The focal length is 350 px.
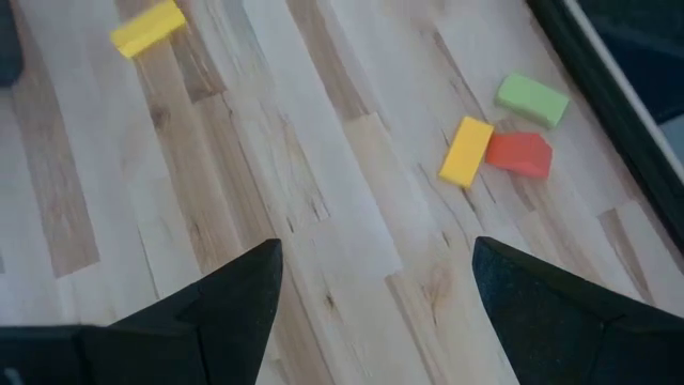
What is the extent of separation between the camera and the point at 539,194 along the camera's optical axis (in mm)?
319

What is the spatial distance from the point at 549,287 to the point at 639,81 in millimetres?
867

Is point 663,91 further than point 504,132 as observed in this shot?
Yes

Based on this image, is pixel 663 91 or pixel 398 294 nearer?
pixel 398 294

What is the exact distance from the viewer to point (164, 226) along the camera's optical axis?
331 millimetres

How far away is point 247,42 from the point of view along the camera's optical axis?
0.364 meters

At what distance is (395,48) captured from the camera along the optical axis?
0.354 m

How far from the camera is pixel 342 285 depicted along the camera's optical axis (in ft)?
1.025

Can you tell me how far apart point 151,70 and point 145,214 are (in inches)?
6.08

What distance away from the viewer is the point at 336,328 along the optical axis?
30.5 centimetres

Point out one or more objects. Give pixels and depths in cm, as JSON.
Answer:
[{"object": "green block", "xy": [533, 98], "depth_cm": 32.1}]

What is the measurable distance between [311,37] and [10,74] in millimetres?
318

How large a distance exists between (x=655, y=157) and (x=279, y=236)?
13.57 inches

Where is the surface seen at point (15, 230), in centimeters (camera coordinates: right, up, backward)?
(-32.4, -3.3, -33.8)

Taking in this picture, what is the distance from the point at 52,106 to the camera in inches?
14.25

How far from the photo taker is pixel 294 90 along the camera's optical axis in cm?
35.1

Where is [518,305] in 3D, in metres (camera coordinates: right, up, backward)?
(0.041, -0.026, -0.082)

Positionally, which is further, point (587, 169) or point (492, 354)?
point (587, 169)
